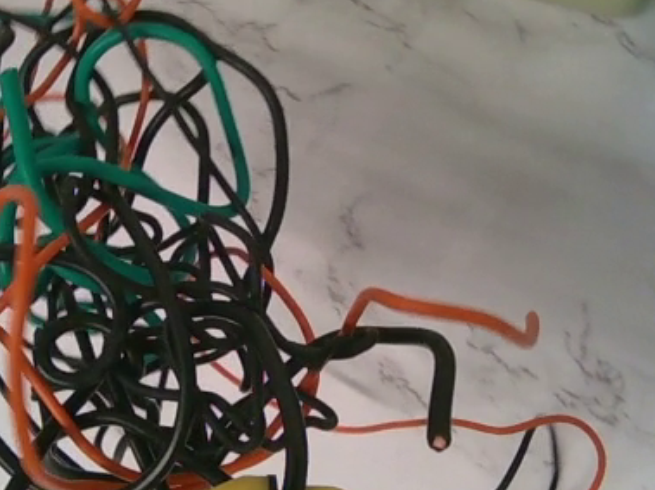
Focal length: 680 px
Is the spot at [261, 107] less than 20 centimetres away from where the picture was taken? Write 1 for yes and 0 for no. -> 0
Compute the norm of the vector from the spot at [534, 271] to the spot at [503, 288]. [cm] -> About 1.0 centimetres.
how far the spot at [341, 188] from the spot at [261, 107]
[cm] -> About 4.4 centimetres.
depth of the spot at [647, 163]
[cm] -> About 21.0 centimetres.
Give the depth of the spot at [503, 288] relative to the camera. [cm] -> About 21.1 centimetres.
